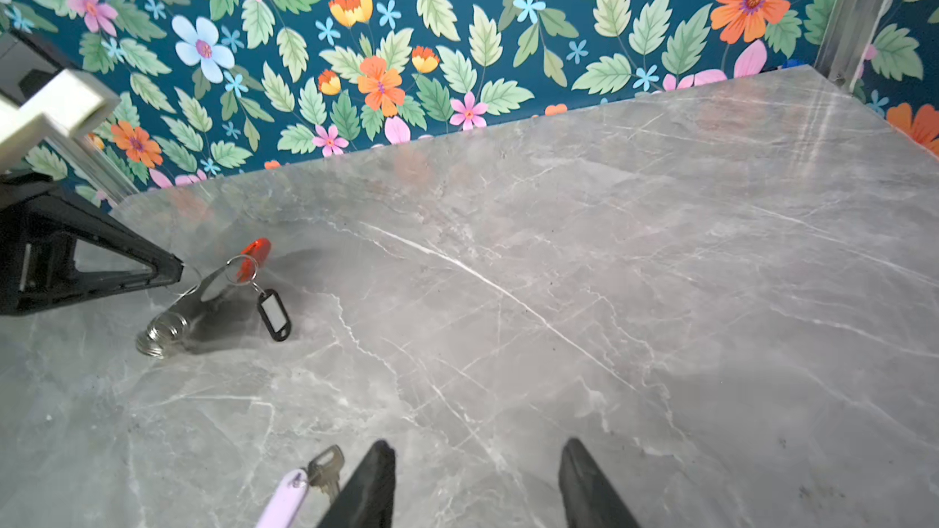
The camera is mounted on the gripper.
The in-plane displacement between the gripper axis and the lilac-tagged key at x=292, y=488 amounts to 12.1 centimetres left and 16.7 centimetres down.
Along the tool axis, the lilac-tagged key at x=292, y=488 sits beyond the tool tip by 9.7 centimetres.
